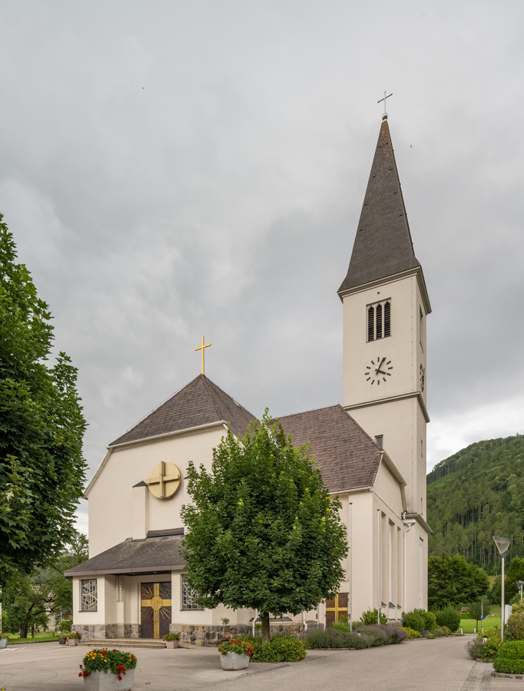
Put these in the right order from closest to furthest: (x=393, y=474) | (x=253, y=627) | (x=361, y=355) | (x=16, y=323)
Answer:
1. (x=16, y=323)
2. (x=253, y=627)
3. (x=393, y=474)
4. (x=361, y=355)

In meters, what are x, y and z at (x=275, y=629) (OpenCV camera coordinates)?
(0.56, 11.78, 24.53)

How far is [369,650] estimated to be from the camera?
21.2m

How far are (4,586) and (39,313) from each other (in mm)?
4366

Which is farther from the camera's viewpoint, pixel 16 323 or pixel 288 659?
pixel 288 659

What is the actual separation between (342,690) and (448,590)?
2608 inches

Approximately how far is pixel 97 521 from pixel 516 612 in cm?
1941

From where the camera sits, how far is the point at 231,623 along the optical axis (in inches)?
907

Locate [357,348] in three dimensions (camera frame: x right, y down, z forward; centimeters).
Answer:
(676, 19, 4175)

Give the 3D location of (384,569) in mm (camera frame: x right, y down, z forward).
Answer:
(6274, 11466, 30266)

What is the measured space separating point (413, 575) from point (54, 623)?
26270 millimetres

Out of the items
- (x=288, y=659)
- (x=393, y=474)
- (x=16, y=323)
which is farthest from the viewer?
(x=393, y=474)

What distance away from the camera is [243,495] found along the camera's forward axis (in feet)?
56.9

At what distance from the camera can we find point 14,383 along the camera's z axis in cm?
870

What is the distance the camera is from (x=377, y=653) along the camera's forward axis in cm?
2011

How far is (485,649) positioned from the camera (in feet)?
58.7

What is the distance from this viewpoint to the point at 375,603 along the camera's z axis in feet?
88.7

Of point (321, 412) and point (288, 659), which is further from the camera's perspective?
point (321, 412)

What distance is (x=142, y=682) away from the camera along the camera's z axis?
13.0 m

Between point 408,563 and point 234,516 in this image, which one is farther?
point 408,563

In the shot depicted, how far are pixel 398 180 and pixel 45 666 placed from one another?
4141 centimetres

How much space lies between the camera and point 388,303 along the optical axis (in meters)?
41.4

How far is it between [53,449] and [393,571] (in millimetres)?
28051
